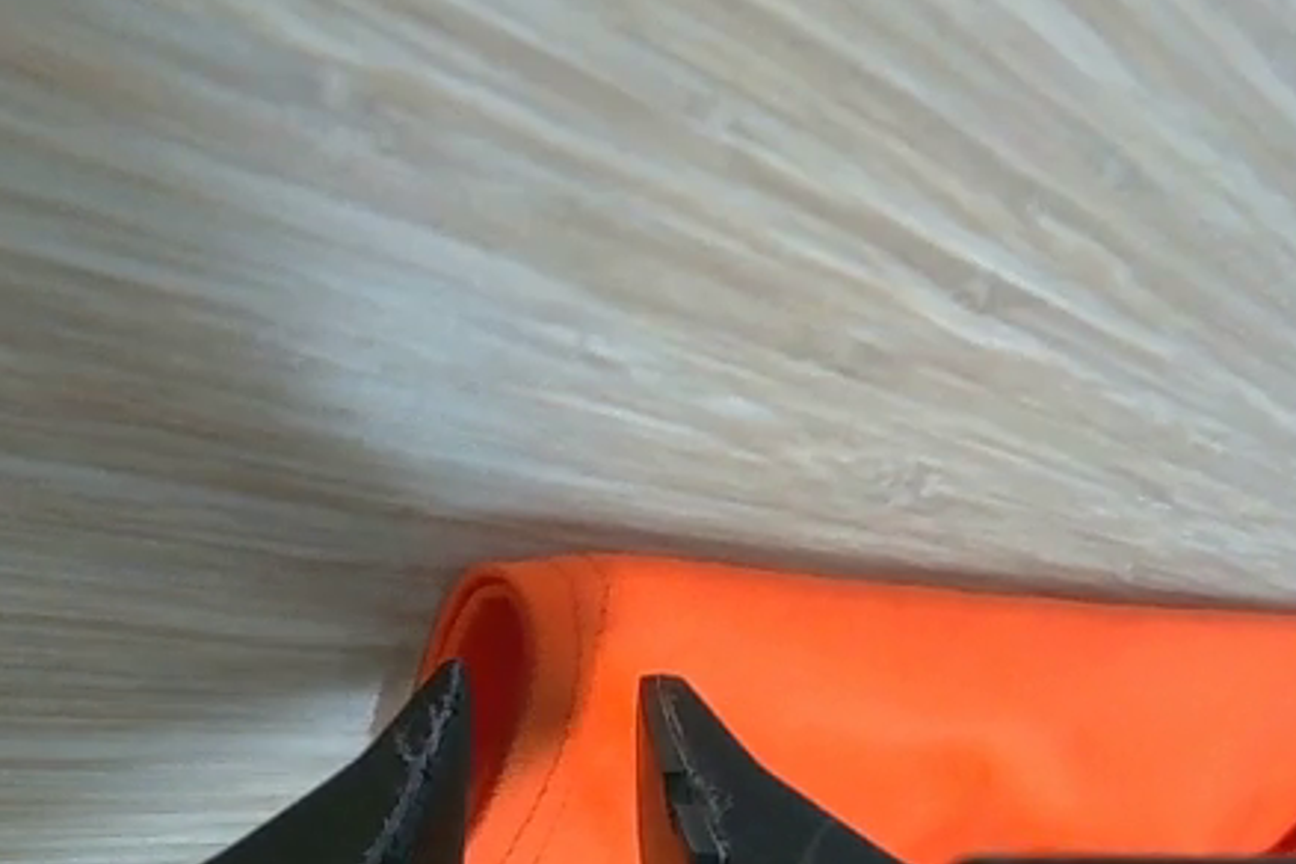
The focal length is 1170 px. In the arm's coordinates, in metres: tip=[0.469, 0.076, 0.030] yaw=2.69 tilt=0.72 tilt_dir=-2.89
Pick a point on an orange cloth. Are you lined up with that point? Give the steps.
Orange cloth: at (960, 723)
Going straight down, the gripper lands at: (529, 662)
Offset right in the picture ≈ 0.105 m
Offset up in the picture ≈ -0.052 m
Picture right, in the arm's axes = (cos(yaw), sin(yaw)) = (cos(2.69), sin(2.69)) = (-0.900, 0.436)
Picture up, in the arm's axes = (-sin(yaw), cos(yaw)) = (-0.436, -0.900)
Move = offset right × picture right + offset up × picture up = 0.105 × (-0.900, 0.436) + (-0.052) × (-0.436, -0.900) = (-0.072, 0.093) m
New position = tip + move = (0.469, 0.076) + (-0.072, 0.093) = (0.397, 0.169) m
Length of the move = √((-0.072)² + 0.093²) = 0.118 m
Lined up (within 0.02 m)? 0.118 ≥ 0.02, so no
